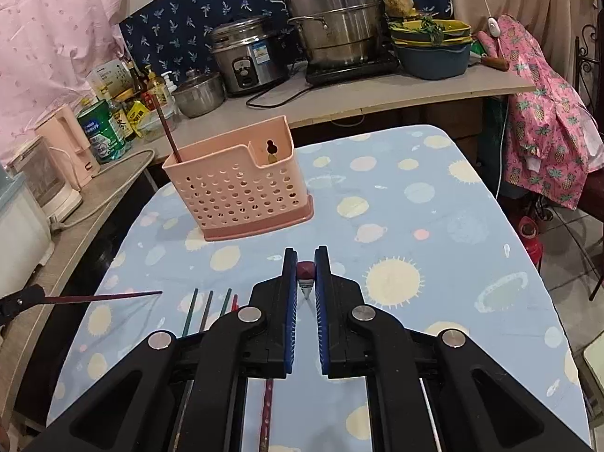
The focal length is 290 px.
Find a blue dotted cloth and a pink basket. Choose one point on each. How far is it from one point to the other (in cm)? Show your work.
Blue dotted cloth: at (407, 221), depth ≈ 36.9 cm
Pink basket: at (235, 193), depth ≈ 40.1 cm
Difference across the image ≈ 23.7 cm
Depth difference = 40.1 − 36.9 = 3.2 cm
Distance = √(difference across the image² + depth difference²) = √(23.7² + 3.2²) = 23.9 cm
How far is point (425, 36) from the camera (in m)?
0.604
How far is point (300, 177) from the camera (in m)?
0.406
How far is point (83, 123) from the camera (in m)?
0.736
